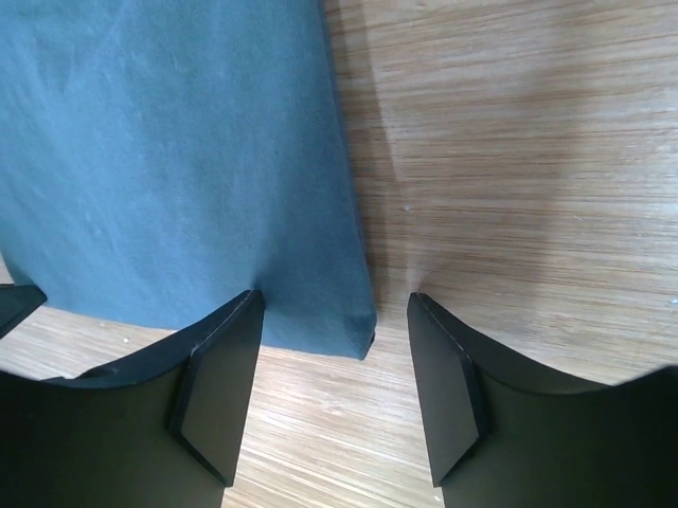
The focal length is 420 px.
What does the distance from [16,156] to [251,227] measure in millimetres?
136

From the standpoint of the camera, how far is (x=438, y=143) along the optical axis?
4.84 inches

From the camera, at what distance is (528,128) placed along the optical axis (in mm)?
110

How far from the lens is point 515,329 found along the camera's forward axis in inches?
5.42

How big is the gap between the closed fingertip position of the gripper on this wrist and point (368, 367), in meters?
0.044

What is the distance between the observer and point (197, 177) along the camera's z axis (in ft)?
0.487

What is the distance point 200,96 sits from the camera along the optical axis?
133 mm

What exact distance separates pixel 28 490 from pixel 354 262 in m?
0.102

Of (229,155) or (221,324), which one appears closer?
(221,324)

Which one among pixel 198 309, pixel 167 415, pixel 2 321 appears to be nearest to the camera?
pixel 167 415

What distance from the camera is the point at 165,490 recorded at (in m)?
0.076

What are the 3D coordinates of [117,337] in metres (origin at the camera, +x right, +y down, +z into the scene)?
(-0.145, 0.054, 0.268)

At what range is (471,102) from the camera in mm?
114

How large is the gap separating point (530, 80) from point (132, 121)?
0.132 metres

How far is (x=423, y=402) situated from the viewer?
12.4 cm

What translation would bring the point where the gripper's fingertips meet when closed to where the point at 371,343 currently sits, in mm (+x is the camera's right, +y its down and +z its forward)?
(14, 16, 7)

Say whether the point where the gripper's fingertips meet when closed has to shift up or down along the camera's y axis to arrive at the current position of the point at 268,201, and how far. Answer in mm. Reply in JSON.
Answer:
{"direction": "up", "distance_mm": 35}

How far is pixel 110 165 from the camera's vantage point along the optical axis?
0.167 meters

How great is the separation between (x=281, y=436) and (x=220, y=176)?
155 millimetres

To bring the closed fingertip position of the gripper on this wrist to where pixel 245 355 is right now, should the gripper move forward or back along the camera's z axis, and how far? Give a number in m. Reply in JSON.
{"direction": "back", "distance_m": 0.025}

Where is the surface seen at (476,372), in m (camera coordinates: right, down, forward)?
(0.026, 0.023, 0.080)

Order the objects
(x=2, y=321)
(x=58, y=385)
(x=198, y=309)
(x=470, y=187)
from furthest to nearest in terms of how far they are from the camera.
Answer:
(x=2, y=321), (x=198, y=309), (x=470, y=187), (x=58, y=385)

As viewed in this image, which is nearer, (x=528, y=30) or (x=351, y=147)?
(x=528, y=30)

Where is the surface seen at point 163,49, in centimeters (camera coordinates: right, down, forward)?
(-5.6, -6.5, 13.1)

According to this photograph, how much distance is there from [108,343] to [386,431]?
199 millimetres

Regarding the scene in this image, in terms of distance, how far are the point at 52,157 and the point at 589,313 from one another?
0.220 metres
